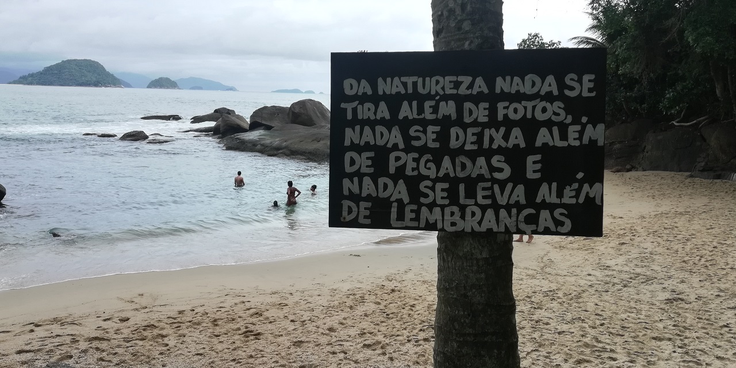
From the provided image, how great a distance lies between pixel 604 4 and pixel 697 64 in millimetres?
3006

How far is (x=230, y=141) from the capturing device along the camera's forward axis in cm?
3309

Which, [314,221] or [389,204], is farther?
[314,221]

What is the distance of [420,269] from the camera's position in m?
8.27

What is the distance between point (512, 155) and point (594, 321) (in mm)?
3288

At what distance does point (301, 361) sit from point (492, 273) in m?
2.31

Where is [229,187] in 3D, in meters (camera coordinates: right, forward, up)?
(-5.39, 19.94, -0.12)

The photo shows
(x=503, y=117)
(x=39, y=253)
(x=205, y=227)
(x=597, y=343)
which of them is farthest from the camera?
(x=205, y=227)

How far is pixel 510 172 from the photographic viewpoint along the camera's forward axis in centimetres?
296

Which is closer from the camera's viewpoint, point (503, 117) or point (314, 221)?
point (503, 117)

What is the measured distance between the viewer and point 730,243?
795cm

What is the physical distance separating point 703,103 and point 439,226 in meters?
17.2

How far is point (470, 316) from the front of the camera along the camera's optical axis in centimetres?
326

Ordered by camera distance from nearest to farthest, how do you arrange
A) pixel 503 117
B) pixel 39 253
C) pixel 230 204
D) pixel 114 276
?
pixel 503 117, pixel 114 276, pixel 39 253, pixel 230 204

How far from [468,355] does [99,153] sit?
31.3 meters

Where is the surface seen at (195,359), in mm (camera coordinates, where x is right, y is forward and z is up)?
(-1612, 4789, -1639)

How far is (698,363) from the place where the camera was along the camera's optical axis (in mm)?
4309

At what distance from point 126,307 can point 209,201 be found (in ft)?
34.5

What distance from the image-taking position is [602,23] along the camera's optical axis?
564 inches

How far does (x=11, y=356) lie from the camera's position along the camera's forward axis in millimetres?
4840

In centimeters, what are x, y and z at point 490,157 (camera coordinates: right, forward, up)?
(71, 297, 15)

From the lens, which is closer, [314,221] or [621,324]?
[621,324]

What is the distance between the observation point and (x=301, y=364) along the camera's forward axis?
466 centimetres
